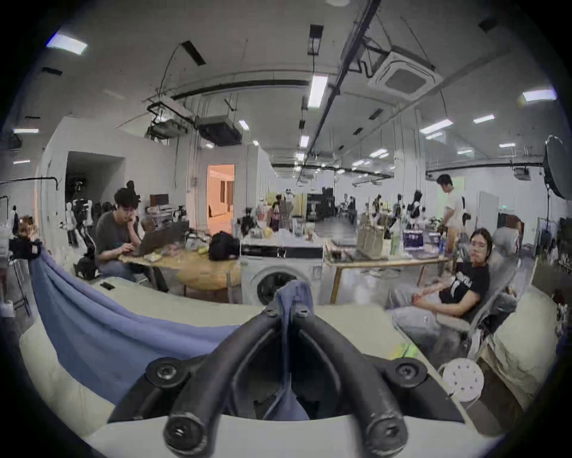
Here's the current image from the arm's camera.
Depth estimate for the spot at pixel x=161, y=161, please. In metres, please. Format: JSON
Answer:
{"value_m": 4.43}
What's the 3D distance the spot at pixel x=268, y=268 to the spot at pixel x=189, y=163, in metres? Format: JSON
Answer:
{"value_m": 5.69}
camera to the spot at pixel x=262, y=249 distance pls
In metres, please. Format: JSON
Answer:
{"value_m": 1.17}
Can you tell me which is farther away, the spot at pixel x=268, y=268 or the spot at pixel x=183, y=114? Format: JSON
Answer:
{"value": "spot at pixel x=183, y=114"}
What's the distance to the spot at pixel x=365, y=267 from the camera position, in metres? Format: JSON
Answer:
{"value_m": 1.11}
